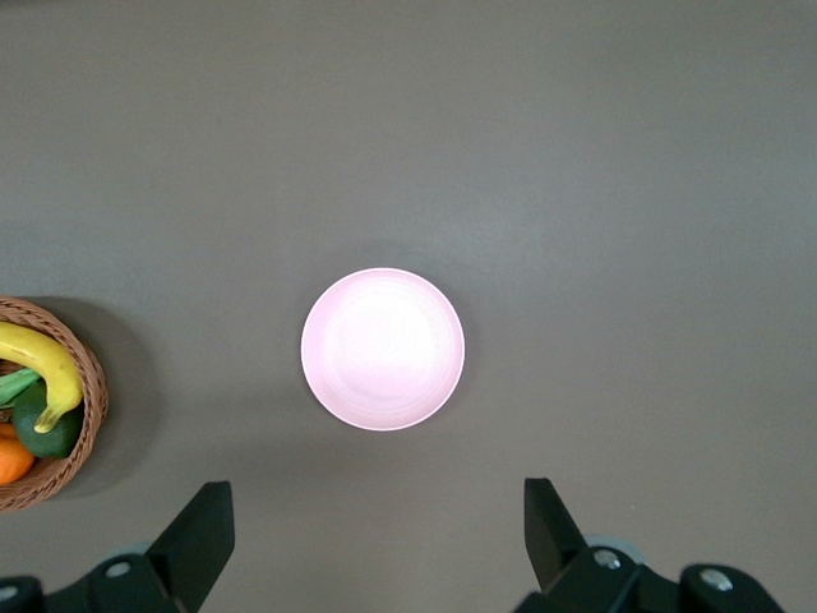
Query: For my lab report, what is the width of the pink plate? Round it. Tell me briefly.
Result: Probably around 8 in.
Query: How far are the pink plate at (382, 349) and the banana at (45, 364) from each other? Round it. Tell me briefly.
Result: Roughly 15 in.
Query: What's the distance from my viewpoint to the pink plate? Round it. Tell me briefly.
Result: The camera is 24 in from the pink plate.
